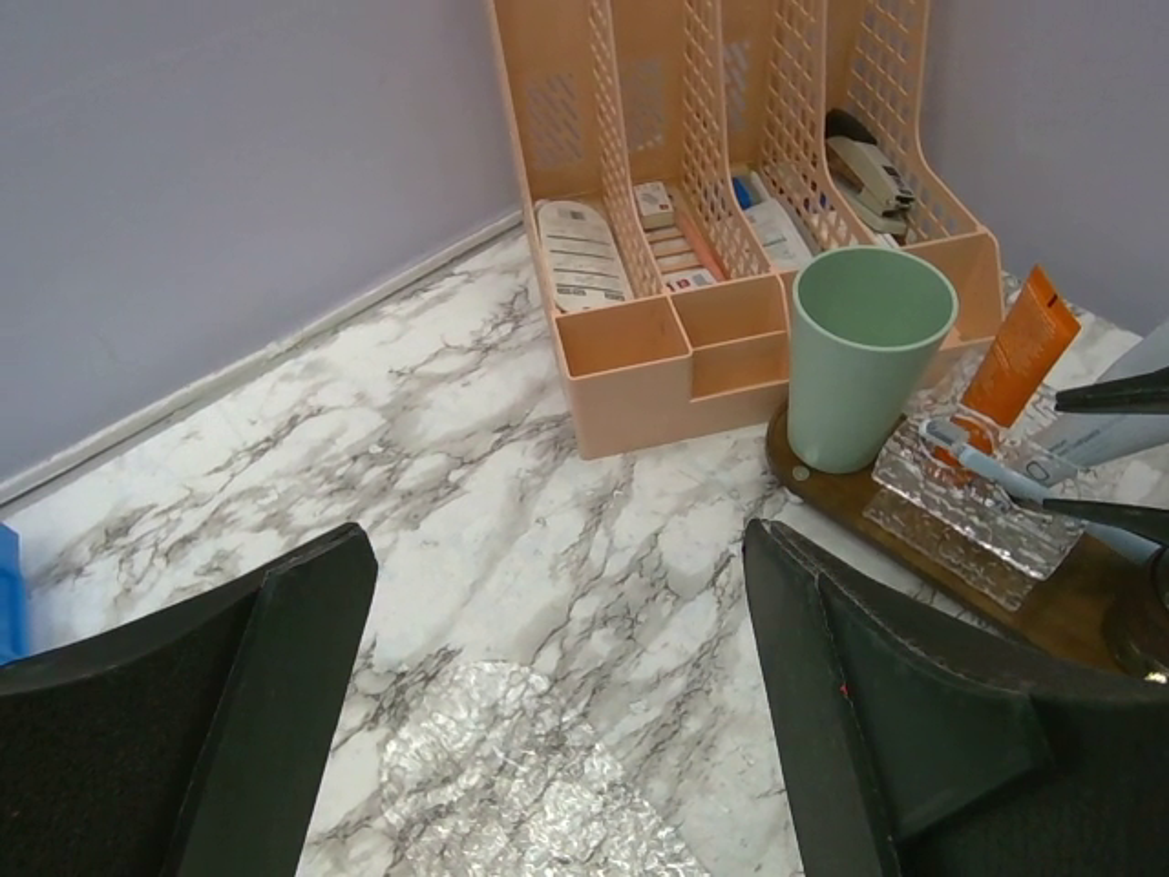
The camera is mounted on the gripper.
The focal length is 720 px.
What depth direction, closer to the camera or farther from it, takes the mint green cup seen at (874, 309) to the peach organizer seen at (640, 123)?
Farther

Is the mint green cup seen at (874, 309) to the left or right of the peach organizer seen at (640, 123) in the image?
Right

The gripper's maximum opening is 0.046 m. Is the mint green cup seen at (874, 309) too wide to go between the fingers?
Yes

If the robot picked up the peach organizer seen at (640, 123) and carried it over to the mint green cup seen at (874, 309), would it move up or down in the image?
Down

